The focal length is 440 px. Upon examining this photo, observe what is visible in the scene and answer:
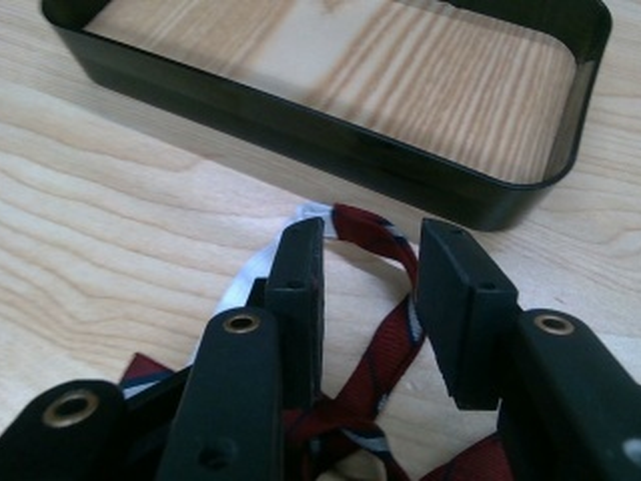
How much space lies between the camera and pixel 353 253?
5.78 inches

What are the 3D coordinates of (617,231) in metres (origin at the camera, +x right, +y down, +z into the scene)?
(0.103, -0.003, 0.147)

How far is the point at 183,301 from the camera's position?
0.471ft

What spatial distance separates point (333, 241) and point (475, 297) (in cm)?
8.2

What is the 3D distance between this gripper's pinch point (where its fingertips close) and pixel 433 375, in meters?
0.044

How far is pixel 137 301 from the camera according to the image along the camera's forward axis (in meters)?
0.144

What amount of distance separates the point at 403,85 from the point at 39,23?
0.564 ft

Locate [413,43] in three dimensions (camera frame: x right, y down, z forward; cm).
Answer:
(3.8, -8.1, 17.6)

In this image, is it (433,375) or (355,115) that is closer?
(433,375)

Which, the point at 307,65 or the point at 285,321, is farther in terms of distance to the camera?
the point at 307,65

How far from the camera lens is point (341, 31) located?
0.180 metres

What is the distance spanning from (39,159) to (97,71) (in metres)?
0.041

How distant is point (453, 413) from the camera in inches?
4.92

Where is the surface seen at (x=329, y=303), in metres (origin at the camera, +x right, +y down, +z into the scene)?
(0.003, 0.020, 0.141)

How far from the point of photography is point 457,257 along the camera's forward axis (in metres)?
0.082

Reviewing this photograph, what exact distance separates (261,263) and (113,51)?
94mm

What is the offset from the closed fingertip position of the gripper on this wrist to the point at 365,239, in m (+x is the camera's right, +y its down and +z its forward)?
(0.002, -0.007, 0.027)

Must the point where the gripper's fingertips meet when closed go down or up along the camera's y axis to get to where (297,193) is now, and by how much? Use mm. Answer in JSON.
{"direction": "up", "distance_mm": 24}

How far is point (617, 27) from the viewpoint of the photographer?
0.620 feet

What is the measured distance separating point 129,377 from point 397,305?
3.36 inches

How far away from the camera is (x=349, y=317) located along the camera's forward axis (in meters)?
0.139

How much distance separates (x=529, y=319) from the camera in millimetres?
69

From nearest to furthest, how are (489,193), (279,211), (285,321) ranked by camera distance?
(285,321)
(489,193)
(279,211)

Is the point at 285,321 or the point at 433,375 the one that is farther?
the point at 433,375

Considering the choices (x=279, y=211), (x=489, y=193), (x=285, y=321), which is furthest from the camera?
(x=279, y=211)

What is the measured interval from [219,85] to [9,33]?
13.0 centimetres

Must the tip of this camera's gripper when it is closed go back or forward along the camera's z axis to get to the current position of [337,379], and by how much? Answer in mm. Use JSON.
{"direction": "forward", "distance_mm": 19}
